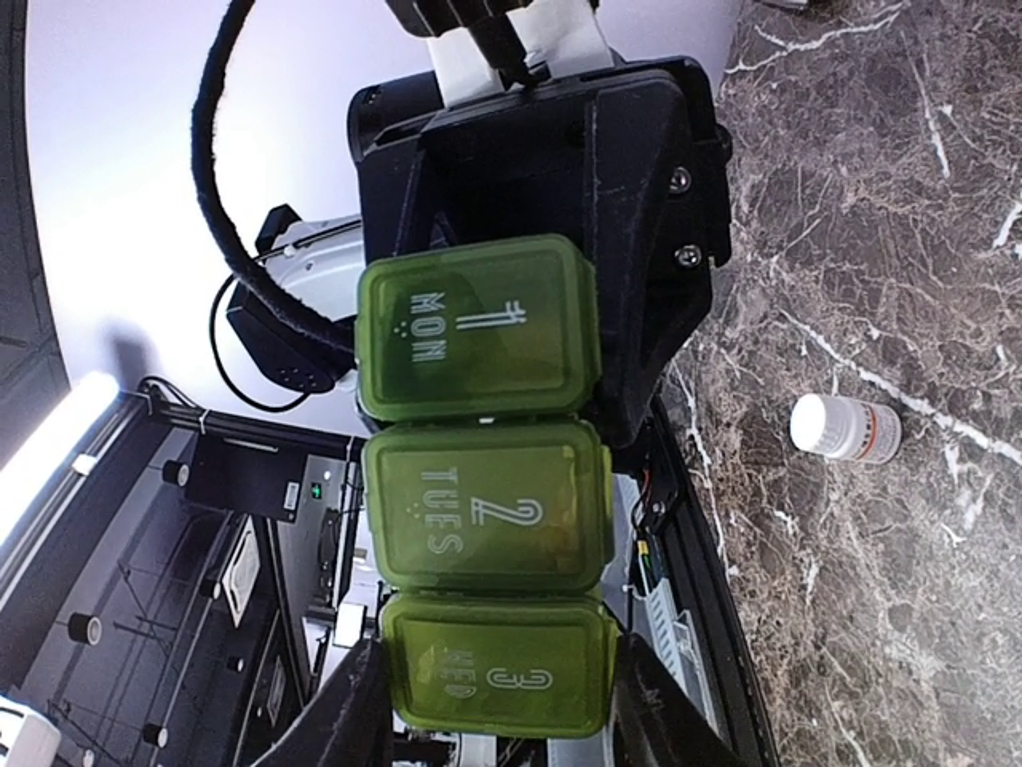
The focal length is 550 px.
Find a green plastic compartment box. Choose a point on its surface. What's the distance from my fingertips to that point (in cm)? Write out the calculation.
Where the fingertips would meet: at (498, 662), depth ≈ 9.4 cm
Green plastic compartment box: at (484, 328), depth ≈ 8.7 cm
Forward = object depth - fingertip depth = 8.7 - 9.4 = -0.7 cm
Right of the fingertips ≈ -0.2 cm
Down from the fingertips ≈ -6.1 cm
Total distance = √(forward² + right² + down²) = √((-0.7)² + (-0.2)² + (-6.1)²) = 6.1 cm
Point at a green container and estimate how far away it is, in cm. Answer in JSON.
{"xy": [502, 667], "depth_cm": 8.5}
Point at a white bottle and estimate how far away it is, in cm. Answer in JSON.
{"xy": [835, 427], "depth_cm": 23.0}
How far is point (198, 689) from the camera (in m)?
3.824
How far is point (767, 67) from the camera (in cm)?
40.5
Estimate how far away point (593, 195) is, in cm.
10.1
